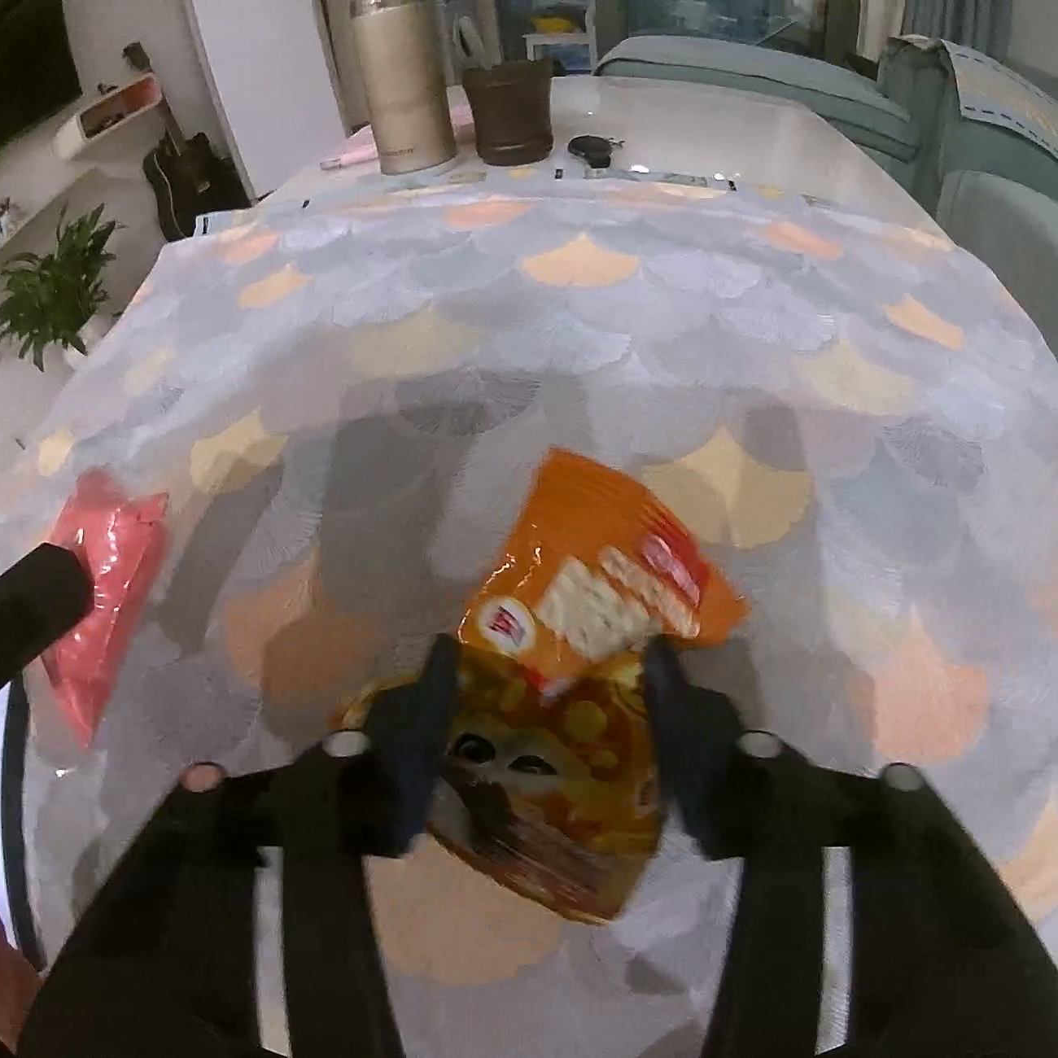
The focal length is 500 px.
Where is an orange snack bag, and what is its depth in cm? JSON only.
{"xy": [599, 570], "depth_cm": 10.0}
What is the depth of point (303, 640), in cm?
13.5
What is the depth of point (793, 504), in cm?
14.8
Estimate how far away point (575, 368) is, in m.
0.185
